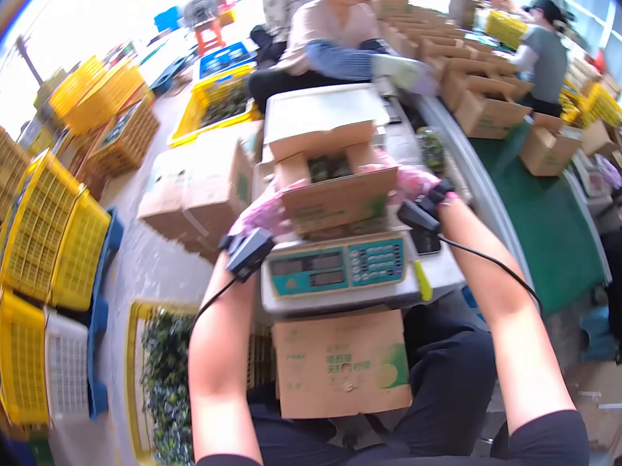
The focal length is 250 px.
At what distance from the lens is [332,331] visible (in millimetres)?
497

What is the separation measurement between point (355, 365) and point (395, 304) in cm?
24.8

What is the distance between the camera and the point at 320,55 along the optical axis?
0.64 metres

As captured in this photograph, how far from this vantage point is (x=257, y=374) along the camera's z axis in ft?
2.04

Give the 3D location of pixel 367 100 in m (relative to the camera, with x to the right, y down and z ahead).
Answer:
(0.171, -0.421, 0.684)

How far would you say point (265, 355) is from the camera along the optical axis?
0.71m

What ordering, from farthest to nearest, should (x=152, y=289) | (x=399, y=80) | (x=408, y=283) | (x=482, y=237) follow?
(x=152, y=289) > (x=399, y=80) > (x=408, y=283) > (x=482, y=237)

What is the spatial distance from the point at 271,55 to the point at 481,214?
1769 mm

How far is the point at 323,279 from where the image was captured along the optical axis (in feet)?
1.68

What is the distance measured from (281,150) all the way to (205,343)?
0.32m

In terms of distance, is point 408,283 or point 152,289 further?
point 152,289

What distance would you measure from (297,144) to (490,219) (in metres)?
0.51

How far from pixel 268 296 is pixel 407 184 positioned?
1.273ft

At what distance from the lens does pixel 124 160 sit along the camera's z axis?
1333 millimetres

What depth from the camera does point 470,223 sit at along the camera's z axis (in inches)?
11.54

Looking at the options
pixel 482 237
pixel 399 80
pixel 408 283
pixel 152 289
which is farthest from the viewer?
pixel 152 289

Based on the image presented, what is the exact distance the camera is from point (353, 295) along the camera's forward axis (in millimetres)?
529

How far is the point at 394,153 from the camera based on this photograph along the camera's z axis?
708 mm

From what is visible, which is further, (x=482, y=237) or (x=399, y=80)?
(x=399, y=80)

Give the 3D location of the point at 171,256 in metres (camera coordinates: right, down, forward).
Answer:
(-0.652, 0.103, 1.018)

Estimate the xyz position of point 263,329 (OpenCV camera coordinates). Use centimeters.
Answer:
(-15.0, 29.7, 71.2)

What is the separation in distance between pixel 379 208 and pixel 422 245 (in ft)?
0.56
